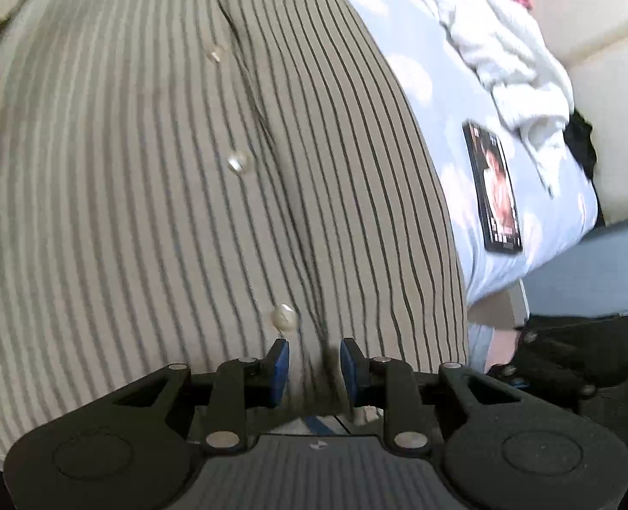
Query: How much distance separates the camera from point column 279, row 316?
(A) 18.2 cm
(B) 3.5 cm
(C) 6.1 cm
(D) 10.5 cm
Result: (A) 18.2 cm
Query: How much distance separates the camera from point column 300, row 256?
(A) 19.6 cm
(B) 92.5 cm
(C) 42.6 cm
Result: (A) 19.6 cm
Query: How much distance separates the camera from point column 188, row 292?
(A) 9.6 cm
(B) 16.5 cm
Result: (B) 16.5 cm
